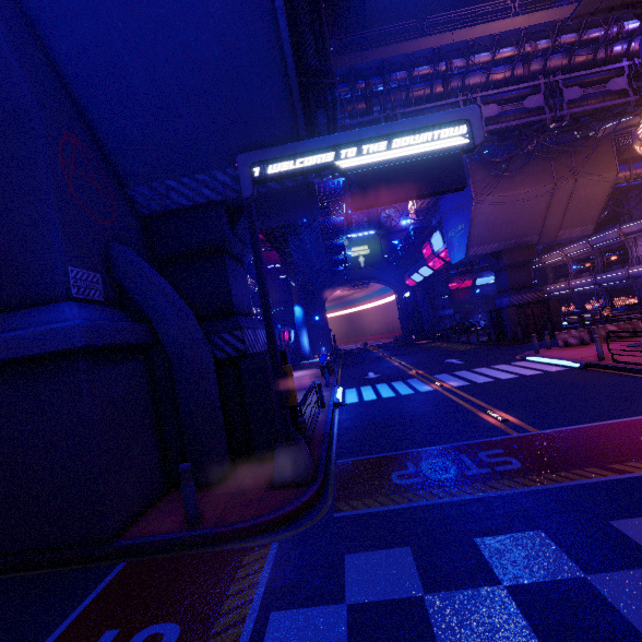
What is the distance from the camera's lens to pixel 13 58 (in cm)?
659

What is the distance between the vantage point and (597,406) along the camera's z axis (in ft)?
31.2

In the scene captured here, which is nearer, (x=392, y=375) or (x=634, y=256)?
(x=392, y=375)

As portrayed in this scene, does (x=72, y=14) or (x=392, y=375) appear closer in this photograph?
(x=72, y=14)

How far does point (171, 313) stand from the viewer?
8143 millimetres

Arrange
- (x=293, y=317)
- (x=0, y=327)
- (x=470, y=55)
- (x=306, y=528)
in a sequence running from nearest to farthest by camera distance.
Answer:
(x=306, y=528) → (x=0, y=327) → (x=470, y=55) → (x=293, y=317)

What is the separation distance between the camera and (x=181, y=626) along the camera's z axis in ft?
13.5

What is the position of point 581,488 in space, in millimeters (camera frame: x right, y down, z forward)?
(4256, 2751, 5657)

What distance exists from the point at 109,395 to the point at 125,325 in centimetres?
143

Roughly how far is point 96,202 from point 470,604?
32.9ft

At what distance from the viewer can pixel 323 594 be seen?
4243 millimetres

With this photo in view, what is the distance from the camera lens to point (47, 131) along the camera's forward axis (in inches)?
278

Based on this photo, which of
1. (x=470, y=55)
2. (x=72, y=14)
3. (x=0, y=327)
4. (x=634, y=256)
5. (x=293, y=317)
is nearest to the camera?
(x=0, y=327)

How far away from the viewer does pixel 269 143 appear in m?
8.98

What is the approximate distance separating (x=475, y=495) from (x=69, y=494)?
7.19 metres

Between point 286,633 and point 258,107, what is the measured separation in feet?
32.1

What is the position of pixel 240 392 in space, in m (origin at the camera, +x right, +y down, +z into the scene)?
(-2.17, 1.95, 9.38)

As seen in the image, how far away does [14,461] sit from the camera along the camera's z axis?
623cm

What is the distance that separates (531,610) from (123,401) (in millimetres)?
7333

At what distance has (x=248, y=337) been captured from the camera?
10.3 meters

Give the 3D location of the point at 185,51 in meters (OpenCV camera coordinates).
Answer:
(-2.92, -5.76, 7.66)

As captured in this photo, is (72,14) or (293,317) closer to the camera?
(72,14)

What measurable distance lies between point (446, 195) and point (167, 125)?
90.2 ft
